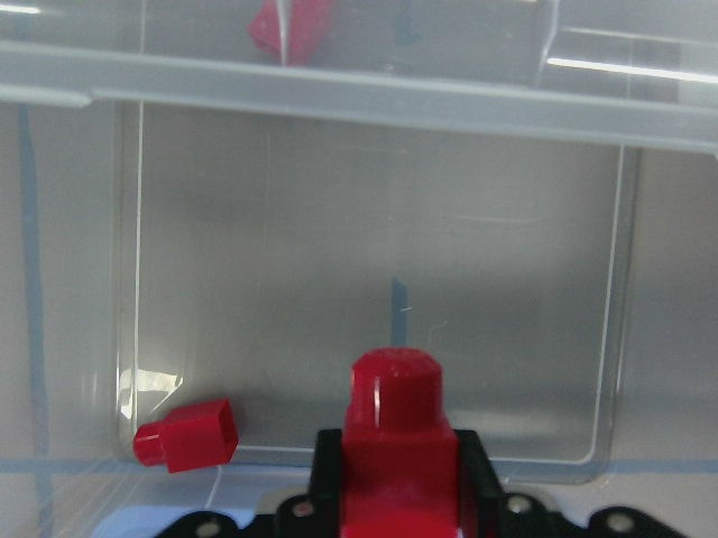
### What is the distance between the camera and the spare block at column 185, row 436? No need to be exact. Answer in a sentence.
From the lens, the spare block at column 185, row 436 is about 30 cm away.

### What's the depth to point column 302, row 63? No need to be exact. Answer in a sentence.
Measured from the camera, point column 302, row 63 is 31 cm away.

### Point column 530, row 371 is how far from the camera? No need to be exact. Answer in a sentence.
In camera coordinates, point column 530, row 371 has a depth of 34 cm.

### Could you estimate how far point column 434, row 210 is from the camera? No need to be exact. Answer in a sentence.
The distance from the camera to point column 434, row 210 is 33 cm.

